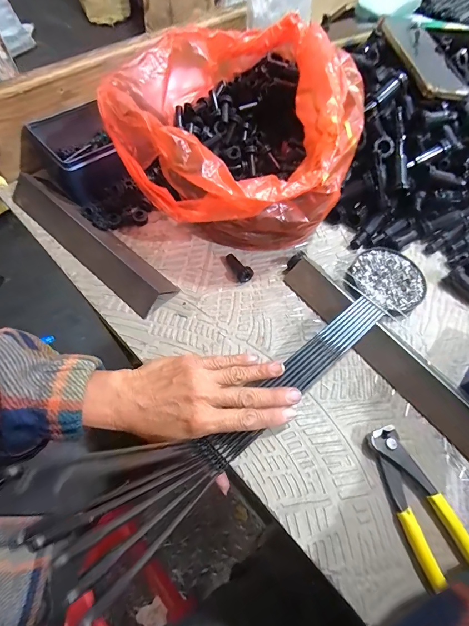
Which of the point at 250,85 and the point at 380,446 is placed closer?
the point at 380,446

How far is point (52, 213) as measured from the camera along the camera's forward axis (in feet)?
1.23

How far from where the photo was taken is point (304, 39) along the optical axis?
1.210 feet

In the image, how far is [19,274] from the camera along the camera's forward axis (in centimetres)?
137.5

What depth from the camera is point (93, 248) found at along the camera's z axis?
353 millimetres

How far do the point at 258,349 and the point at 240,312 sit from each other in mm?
46

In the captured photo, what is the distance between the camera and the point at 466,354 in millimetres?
346

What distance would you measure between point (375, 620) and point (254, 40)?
59.3cm

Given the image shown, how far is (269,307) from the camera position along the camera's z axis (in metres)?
0.35

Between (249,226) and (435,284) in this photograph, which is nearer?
(249,226)

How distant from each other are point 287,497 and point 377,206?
34.8 cm

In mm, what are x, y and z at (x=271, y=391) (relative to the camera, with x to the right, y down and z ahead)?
(33, 69, 283)

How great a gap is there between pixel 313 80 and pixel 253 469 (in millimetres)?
390

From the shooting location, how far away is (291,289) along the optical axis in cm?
36.6

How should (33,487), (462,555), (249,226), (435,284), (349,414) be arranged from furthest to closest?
(33,487) → (435,284) → (249,226) → (349,414) → (462,555)

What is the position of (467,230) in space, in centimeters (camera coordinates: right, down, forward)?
(30.1, -10.6, 41.6)

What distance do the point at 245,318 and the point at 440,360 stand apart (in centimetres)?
21.1

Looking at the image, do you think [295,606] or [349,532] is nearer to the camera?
[349,532]

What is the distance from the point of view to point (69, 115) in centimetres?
40.3

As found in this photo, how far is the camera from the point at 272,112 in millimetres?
432

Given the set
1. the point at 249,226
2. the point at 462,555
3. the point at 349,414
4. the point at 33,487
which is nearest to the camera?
the point at 462,555

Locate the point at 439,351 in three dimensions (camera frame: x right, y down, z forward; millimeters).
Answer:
(221, 42, 346)

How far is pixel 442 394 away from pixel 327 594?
11.64 inches
